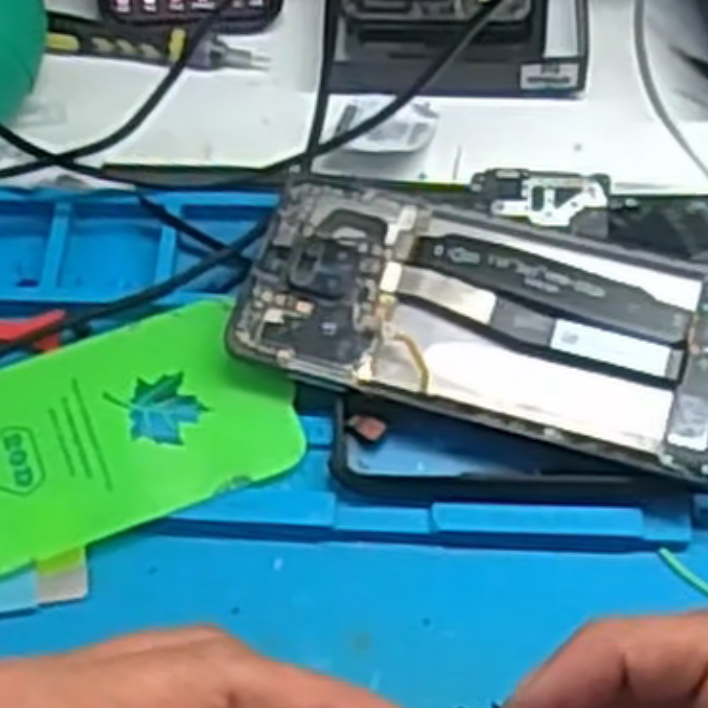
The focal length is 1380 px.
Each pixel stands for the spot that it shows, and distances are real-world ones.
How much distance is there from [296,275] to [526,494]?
0.340 ft

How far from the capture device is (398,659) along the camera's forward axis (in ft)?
1.340

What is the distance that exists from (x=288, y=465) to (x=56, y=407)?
8.1 cm

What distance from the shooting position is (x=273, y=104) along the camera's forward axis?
0.545m

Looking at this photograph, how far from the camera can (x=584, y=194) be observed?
18.69 inches

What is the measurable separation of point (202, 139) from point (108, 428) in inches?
5.45

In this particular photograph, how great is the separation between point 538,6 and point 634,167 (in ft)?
0.253

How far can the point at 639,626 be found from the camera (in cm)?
30.0

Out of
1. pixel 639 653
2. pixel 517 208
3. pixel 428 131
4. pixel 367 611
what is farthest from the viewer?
pixel 428 131

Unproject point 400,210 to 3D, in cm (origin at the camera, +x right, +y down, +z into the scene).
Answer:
(1.5, -4.8, 46.7)

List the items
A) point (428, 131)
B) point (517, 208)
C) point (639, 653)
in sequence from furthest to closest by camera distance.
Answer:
point (428, 131) > point (517, 208) > point (639, 653)

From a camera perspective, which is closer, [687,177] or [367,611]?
[367,611]

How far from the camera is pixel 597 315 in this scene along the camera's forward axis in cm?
44.1

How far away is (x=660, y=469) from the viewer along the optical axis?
0.419 metres

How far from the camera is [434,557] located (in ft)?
1.403

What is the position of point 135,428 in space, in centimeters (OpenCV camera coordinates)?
(-7.1, 2.4, 44.6)

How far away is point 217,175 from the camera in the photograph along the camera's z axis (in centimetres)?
50.6

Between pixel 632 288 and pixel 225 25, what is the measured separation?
21.3 cm

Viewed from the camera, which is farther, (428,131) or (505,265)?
(428,131)

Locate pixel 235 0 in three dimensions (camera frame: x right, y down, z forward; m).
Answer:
(-0.048, -0.143, 0.560)

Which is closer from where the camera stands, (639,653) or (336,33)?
(639,653)

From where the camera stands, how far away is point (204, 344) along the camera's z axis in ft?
1.524

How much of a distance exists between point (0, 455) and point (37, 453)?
0.012m
